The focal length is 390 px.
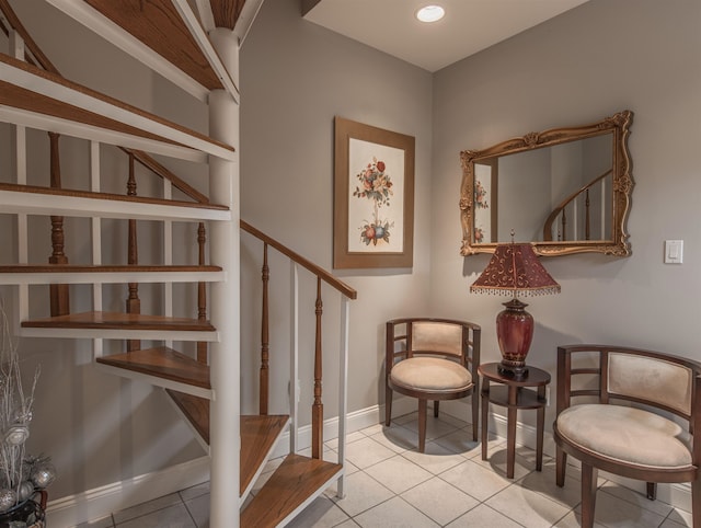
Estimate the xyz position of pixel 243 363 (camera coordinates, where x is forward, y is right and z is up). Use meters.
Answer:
(2.19, -0.60, -0.56)

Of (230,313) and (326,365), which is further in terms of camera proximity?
(326,365)

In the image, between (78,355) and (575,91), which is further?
(575,91)

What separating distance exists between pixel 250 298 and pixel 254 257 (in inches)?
9.2

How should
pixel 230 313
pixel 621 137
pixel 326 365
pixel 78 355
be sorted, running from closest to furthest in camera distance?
pixel 230 313, pixel 78 355, pixel 621 137, pixel 326 365

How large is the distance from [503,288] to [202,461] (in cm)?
185

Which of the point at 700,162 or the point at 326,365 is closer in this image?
the point at 700,162

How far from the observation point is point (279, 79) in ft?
7.51

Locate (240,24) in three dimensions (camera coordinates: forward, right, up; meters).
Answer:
(1.27, -0.36, 0.79)

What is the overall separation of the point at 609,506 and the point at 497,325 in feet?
3.22

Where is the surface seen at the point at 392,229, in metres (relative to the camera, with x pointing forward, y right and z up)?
(2.84, 0.31, 0.25)

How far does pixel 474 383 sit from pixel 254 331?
1433 mm

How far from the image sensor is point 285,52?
2.31 m

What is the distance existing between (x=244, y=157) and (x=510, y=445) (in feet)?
7.07

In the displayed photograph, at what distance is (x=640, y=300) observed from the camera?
6.57 feet

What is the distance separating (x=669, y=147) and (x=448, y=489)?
204cm

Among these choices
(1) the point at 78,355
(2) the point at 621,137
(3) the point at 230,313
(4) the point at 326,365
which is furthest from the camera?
(4) the point at 326,365

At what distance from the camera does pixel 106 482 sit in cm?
179

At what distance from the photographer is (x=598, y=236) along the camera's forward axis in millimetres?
2129

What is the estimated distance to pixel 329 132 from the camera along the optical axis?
8.23 feet

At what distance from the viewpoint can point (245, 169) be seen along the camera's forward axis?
2.18 m

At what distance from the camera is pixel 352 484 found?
80.7 inches

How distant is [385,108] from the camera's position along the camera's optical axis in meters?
2.78
